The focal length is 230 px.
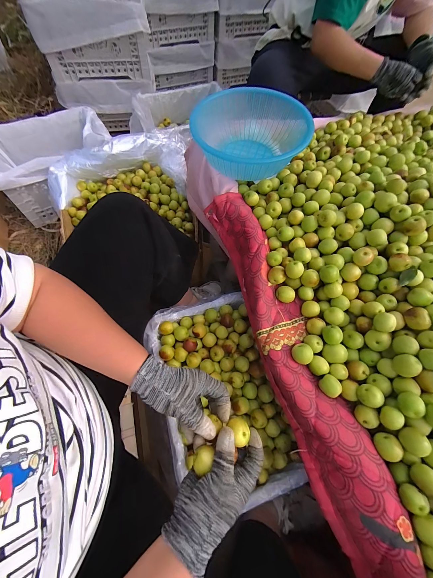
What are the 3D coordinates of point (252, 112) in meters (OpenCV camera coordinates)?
(0.098, -0.476, 0.615)

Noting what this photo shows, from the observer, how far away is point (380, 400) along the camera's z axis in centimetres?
35.2

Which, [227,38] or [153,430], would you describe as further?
[227,38]

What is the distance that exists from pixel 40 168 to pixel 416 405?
1.155m

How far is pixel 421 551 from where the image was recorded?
30.1 centimetres

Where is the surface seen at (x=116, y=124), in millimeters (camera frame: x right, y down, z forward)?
(-535, -874, 1199)

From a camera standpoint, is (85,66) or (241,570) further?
(85,66)

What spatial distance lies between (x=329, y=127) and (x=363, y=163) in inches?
8.33

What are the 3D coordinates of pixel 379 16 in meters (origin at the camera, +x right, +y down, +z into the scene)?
(0.540, -0.906, 0.763)

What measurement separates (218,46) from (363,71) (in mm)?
850

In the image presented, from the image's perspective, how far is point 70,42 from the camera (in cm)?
95.4

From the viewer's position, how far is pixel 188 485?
11.34 inches

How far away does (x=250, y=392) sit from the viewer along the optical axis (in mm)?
522

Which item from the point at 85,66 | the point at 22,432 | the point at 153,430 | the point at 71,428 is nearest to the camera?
the point at 22,432

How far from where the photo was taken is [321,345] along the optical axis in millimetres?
413

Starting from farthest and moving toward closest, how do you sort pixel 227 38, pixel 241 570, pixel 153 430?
pixel 227 38 > pixel 153 430 > pixel 241 570

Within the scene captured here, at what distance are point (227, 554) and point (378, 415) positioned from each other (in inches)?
14.21

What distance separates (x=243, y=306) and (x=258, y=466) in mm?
359

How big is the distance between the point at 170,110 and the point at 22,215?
0.787 meters

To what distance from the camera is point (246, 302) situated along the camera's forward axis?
19.33 inches

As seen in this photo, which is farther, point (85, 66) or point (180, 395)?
point (85, 66)

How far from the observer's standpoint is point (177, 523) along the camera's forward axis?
0.258m

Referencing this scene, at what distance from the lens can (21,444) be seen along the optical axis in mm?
176
